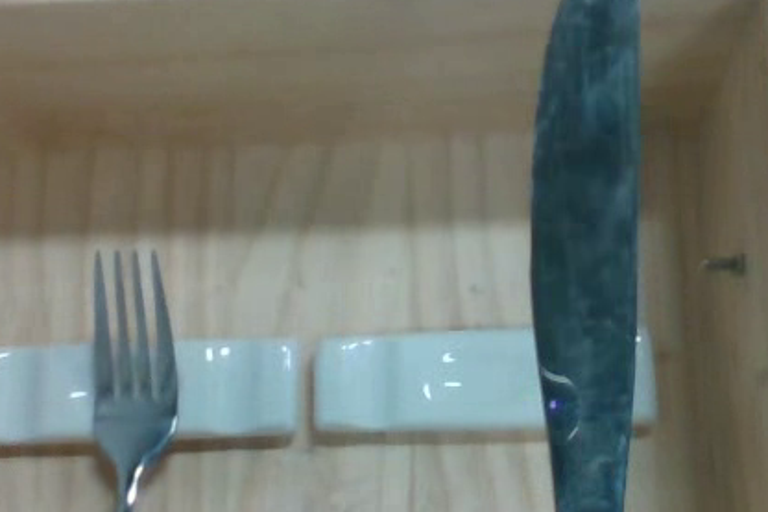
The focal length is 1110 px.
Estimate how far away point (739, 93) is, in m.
0.34
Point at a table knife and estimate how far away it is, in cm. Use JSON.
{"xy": [588, 291], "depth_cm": 17.1}
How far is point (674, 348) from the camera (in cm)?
37.8
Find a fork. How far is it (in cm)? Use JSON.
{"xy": [132, 440], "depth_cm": 36.8}
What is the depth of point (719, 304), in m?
0.37
